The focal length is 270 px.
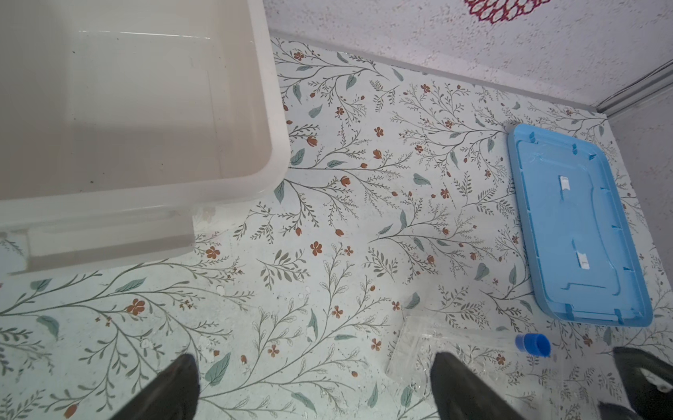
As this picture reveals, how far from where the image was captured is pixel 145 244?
17.2 centimetres

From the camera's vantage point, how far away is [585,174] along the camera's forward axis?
0.573 meters

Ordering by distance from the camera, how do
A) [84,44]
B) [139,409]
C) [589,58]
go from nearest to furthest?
[139,409], [84,44], [589,58]

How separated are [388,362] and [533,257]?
0.972 ft

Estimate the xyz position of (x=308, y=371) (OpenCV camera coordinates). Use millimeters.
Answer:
(-34, 175, 304)

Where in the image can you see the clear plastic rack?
(412, 346)

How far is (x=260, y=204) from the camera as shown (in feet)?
1.129

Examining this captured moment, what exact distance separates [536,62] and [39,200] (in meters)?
0.779

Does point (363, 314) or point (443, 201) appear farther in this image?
point (443, 201)

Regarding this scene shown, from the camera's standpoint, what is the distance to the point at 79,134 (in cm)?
30.0

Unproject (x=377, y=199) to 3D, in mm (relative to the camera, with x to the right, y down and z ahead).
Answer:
(58, -14, 405)

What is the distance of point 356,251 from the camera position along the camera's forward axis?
368 millimetres

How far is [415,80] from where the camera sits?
50.9cm

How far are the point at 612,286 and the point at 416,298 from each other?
15.46 inches

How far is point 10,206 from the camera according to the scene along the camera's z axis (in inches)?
5.01

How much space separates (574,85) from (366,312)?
27.78 inches

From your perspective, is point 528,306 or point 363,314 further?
point 528,306

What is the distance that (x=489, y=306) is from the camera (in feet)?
1.348
